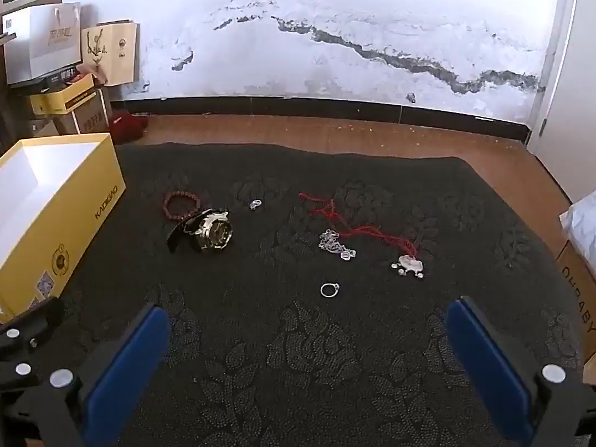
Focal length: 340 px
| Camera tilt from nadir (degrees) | 48 |
